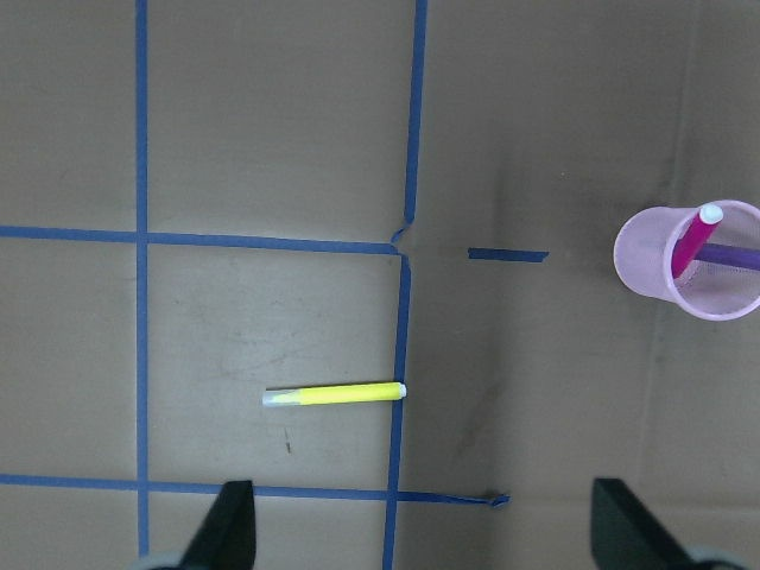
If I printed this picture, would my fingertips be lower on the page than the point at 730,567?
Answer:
No.
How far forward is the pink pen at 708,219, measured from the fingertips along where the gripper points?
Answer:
Roughly 23.8 centimeters.
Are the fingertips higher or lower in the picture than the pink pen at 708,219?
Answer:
The fingertips are lower in the picture.
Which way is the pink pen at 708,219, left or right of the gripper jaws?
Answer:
Easy: right.
